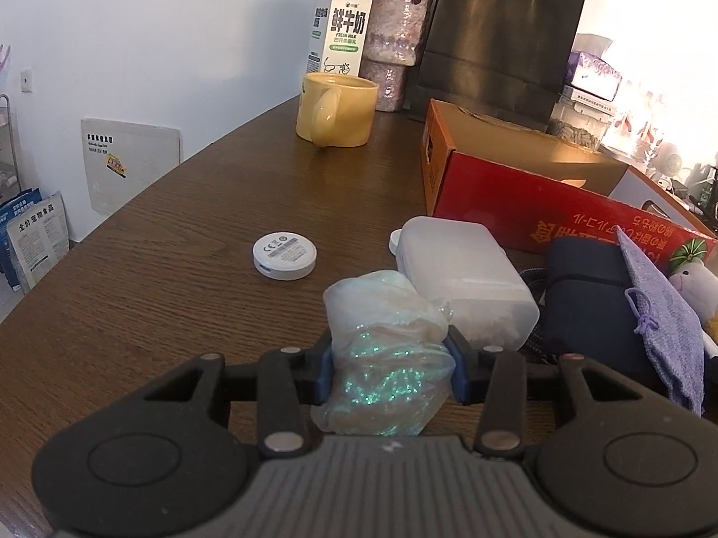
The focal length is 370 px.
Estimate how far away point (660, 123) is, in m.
0.646
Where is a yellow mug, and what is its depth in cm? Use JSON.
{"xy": [336, 103], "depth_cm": 36.9}
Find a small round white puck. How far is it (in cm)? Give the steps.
Position in the image: (281, 255)
Endpoints: (253, 256), (316, 256)
Size in the image = 316 − 253 = 63 px
True size ≈ 3.9 cm
Distance from the camera = focal length × true size ÷ size in the image = 370 × 3.9 ÷ 63 = 22.9 cm
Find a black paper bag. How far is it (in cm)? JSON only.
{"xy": [501, 32], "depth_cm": 55.5}
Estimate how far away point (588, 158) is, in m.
0.481
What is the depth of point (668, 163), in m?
0.671
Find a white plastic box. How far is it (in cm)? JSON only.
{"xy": [454, 262], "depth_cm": 19.7}
